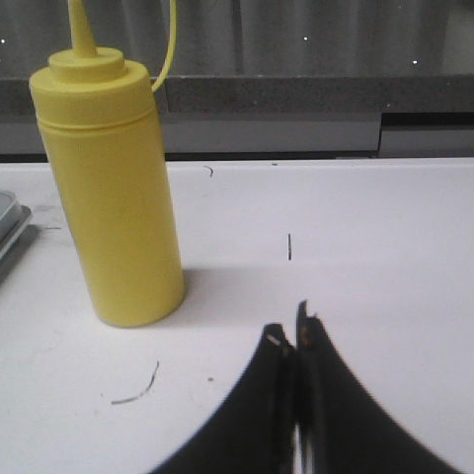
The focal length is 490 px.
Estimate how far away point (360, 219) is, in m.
0.442
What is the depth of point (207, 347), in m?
0.313
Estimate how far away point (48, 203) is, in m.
0.465
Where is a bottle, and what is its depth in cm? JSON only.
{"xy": [94, 99], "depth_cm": 23.6}
